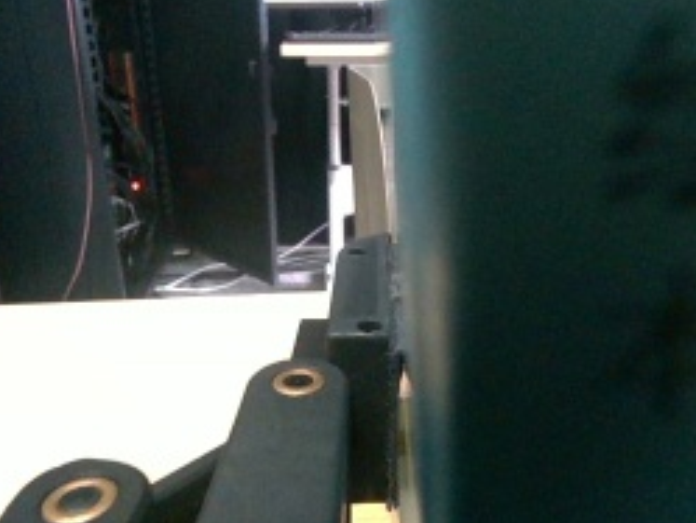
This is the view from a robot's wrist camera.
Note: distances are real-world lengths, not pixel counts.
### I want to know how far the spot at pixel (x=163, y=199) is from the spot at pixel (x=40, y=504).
2030 mm.

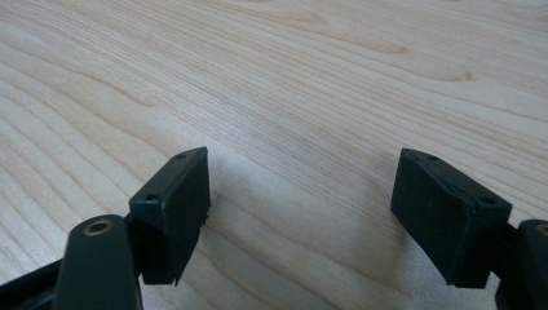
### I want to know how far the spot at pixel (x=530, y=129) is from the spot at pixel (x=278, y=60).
117 mm.

